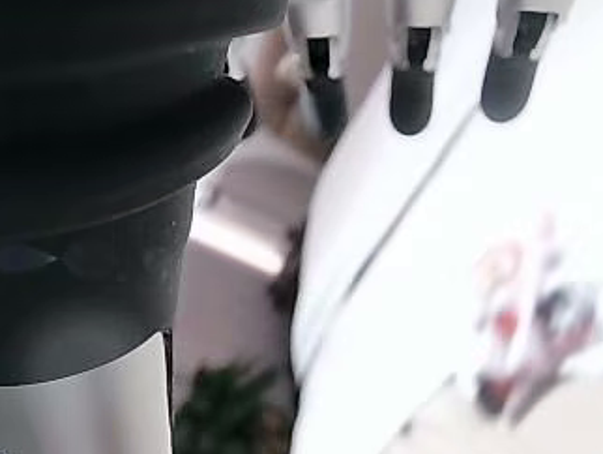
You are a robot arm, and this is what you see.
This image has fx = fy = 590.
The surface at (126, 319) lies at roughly 3 inches from the camera.
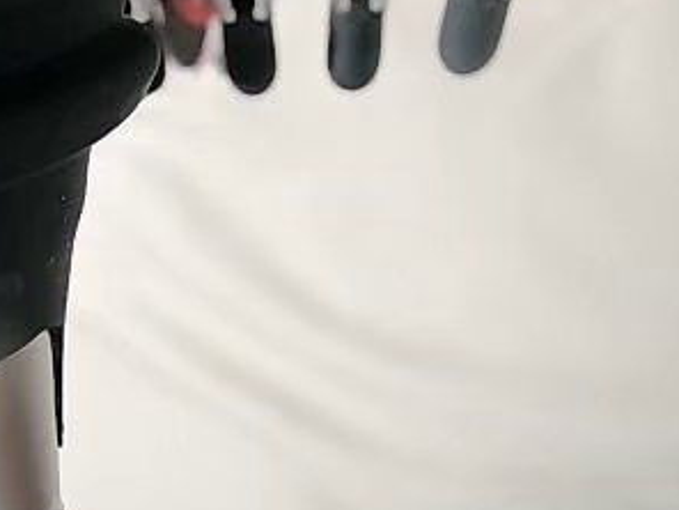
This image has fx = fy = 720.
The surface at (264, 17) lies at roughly 7 inches from the camera.
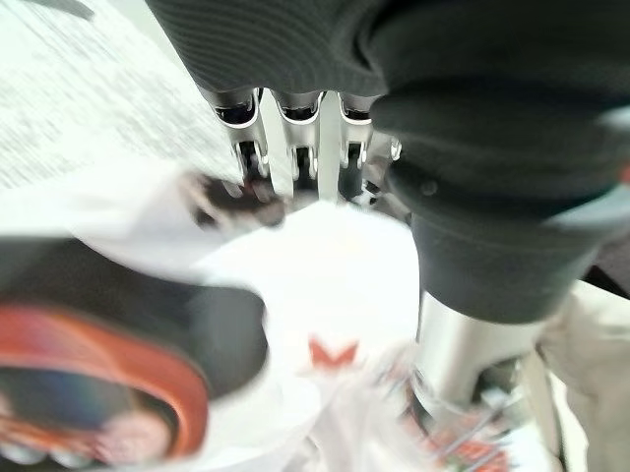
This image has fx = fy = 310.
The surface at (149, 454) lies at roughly 7 inches from the camera.
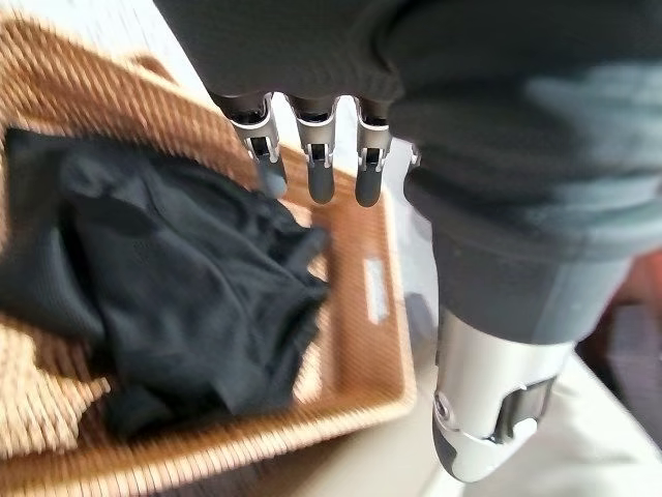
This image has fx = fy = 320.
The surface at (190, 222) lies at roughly 12 inches from the camera.
